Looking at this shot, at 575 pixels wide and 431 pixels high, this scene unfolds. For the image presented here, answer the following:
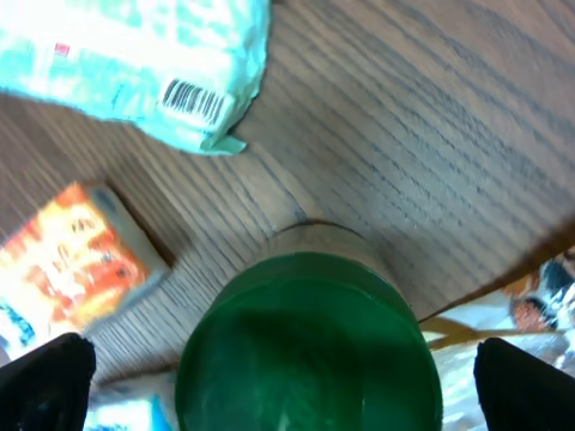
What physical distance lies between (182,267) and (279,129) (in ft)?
0.254

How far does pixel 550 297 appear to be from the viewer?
0.472 ft

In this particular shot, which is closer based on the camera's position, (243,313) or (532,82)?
(243,313)

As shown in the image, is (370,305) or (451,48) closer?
(370,305)

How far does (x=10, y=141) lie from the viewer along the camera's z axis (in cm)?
18.5

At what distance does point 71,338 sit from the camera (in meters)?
0.089

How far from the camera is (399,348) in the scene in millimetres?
84

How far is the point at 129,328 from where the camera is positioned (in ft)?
0.620

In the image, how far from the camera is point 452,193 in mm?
163

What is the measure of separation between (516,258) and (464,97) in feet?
0.233

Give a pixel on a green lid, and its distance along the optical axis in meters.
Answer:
(309, 341), 0.083 meters

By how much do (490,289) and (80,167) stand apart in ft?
0.631

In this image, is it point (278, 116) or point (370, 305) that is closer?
point (370, 305)

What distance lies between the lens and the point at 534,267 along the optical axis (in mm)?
162

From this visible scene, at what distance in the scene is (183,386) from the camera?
0.088 m

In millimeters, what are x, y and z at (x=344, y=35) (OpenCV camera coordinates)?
(24, -75, 161)

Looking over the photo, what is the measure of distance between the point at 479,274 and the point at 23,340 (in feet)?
0.651

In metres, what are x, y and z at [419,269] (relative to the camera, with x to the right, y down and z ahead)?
(0.058, 0.024, 0.168)
